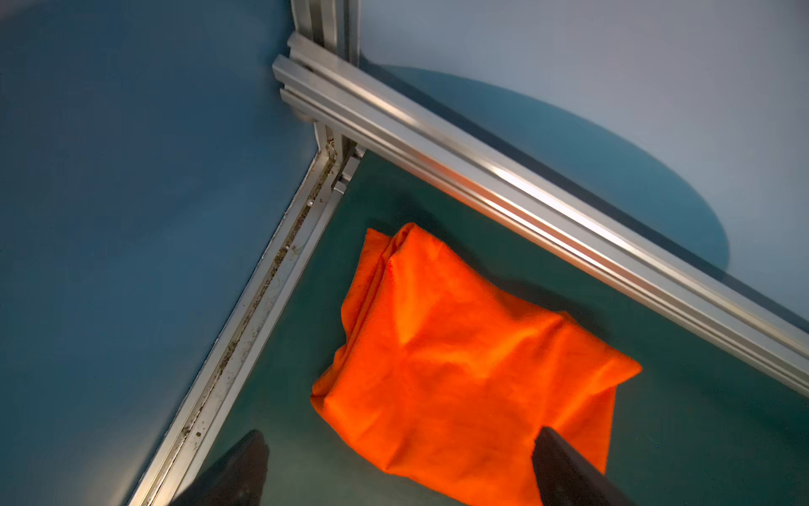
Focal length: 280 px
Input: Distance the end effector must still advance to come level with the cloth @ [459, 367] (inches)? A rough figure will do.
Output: 5 inches
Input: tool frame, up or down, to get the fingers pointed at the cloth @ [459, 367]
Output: down
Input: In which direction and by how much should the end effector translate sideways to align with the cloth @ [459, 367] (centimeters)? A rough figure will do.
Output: 6 centimeters right
